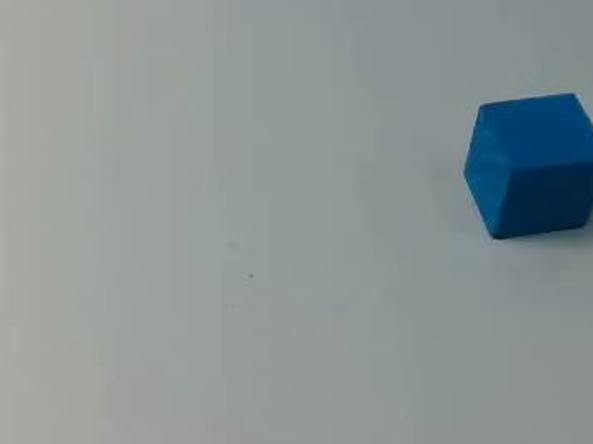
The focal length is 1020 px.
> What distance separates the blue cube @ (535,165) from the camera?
~19.6 in
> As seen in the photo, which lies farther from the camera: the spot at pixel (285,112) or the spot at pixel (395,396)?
the spot at pixel (285,112)
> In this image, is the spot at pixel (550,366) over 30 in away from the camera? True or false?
false
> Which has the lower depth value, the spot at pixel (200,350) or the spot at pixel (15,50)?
the spot at pixel (200,350)
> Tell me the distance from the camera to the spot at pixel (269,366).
~18.7 in
